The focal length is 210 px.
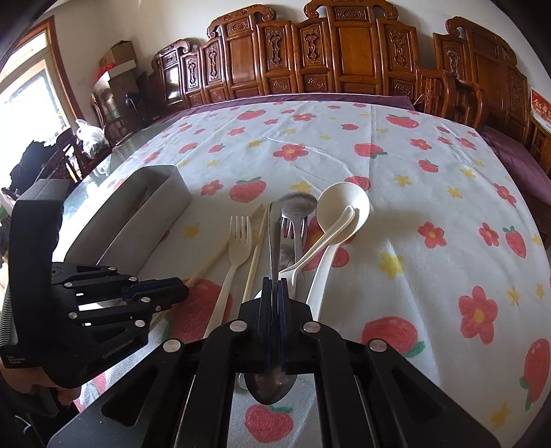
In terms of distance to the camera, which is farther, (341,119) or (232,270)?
(341,119)

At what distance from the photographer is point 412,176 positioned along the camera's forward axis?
240 mm

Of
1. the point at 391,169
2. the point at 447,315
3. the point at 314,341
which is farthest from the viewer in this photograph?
the point at 391,169

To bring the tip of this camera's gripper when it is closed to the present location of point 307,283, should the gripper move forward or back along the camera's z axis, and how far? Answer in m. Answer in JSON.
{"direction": "forward", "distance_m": 0.046}

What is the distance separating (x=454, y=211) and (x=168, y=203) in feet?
1.184

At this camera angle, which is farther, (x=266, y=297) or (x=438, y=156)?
(x=438, y=156)

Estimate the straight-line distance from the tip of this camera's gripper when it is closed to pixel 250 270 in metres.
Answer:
0.070

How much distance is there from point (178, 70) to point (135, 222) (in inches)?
69.18

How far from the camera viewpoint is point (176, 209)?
26.2cm

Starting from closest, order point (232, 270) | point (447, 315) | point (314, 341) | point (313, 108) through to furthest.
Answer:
point (314, 341)
point (447, 315)
point (232, 270)
point (313, 108)

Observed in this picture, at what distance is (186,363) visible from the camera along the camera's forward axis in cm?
6.3

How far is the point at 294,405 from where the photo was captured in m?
0.112

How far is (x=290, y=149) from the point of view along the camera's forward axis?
0.333 metres

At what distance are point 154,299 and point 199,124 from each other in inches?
22.87

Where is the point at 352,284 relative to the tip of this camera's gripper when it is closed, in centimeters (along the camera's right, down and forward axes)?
(6.5, 0.7, 3.7)

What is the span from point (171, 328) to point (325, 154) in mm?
307

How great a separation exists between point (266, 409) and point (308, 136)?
39.2 cm

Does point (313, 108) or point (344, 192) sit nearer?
point (344, 192)

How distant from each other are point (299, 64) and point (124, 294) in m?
1.311

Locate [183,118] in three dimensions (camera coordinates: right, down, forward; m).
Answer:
(-0.360, -0.455, 0.699)

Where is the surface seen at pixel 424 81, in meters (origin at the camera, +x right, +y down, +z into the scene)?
(0.667, -0.671, 0.579)

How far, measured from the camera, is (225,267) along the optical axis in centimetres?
20.3

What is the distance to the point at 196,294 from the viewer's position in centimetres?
18.8

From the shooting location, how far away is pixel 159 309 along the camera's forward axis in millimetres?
146

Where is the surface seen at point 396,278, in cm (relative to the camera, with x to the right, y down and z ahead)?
(10.6, 4.0, 16.0)

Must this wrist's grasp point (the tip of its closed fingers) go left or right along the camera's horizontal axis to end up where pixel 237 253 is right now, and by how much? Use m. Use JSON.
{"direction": "left", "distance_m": 0.038}

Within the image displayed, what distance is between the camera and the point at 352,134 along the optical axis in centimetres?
34.0
